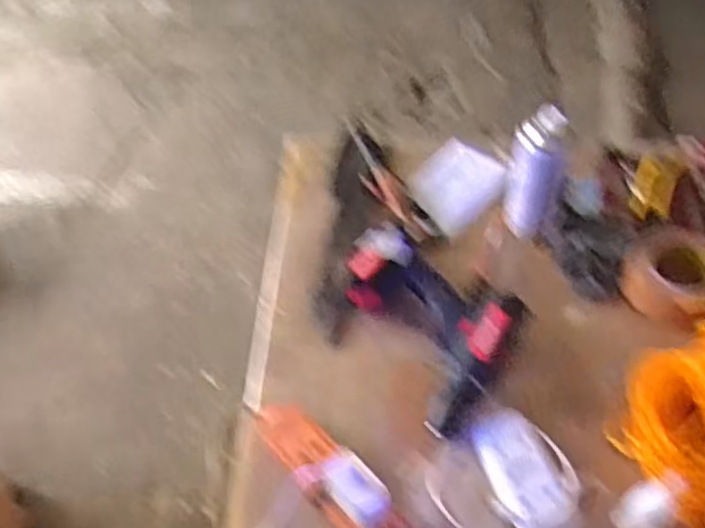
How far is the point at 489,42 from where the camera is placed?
281.3 cm

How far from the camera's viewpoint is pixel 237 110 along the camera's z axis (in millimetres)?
2246

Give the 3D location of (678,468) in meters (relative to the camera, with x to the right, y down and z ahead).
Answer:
(0.308, 0.193, 0.685)

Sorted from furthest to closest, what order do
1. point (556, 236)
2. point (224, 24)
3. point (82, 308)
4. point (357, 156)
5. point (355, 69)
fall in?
point (224, 24), point (355, 69), point (82, 308), point (357, 156), point (556, 236)

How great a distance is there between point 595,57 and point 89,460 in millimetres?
2040

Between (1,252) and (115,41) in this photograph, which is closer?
(1,252)

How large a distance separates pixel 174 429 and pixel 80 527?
0.881 ft

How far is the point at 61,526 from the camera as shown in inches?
57.50

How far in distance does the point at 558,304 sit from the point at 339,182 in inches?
13.78

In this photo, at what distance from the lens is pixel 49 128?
2.312 meters

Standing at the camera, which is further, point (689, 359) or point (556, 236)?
point (556, 236)

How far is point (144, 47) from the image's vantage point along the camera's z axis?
2.604 m

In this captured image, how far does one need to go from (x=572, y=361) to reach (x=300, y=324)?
326 mm

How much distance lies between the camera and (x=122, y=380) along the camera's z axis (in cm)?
169.1

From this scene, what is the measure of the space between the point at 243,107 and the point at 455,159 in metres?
1.331

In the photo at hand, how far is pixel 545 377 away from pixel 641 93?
1929 millimetres

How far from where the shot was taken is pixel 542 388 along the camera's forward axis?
82.7cm

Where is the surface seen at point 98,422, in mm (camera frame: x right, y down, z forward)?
(-567, 354, 1614)

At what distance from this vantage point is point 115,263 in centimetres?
194.5

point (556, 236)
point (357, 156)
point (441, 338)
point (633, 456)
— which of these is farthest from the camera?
point (357, 156)

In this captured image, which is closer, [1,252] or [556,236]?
[556,236]

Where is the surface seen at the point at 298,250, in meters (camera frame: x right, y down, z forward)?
(-0.073, -0.018, 0.973)

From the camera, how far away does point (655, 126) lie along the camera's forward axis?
2.466 meters
